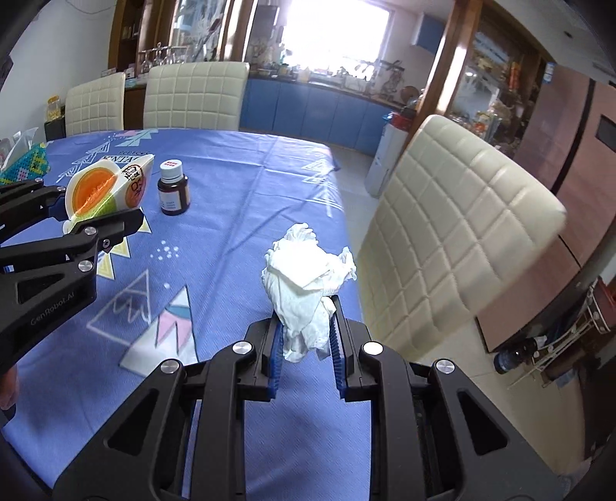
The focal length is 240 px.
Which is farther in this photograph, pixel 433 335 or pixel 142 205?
pixel 433 335

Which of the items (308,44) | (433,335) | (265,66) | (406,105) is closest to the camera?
(433,335)

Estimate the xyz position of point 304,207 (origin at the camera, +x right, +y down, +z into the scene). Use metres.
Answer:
(-0.004, -0.061, 0.360)

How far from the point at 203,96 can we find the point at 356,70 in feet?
9.79

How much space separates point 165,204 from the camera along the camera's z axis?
0.28 m

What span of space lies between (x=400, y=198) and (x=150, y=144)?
24.05 inches

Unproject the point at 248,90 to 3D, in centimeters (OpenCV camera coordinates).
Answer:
(-73.9, -199.2, 248.4)

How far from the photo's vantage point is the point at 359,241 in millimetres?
1600

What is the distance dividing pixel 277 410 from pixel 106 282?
221 millimetres

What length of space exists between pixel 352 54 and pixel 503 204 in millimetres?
3416

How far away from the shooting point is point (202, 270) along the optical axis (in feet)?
0.78

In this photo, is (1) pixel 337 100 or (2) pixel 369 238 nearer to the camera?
(2) pixel 369 238

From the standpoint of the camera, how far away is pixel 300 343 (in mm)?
97

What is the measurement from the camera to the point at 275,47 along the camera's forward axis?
2.40 metres

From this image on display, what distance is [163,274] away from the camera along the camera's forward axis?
0.729 ft

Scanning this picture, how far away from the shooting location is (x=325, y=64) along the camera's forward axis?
2560mm

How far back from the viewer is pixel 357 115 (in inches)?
106.43
